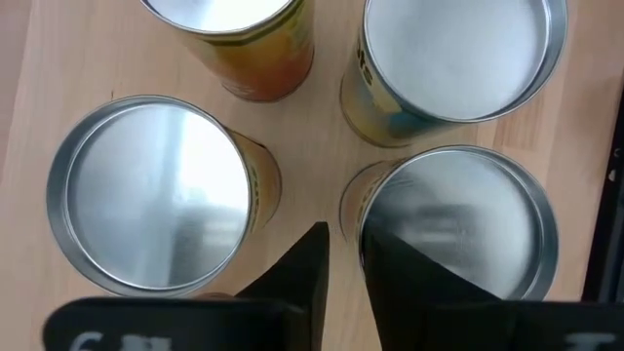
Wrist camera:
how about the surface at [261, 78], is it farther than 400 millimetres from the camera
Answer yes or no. no
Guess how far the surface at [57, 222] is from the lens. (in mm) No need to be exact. 105
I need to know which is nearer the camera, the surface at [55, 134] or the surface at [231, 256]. surface at [231, 256]
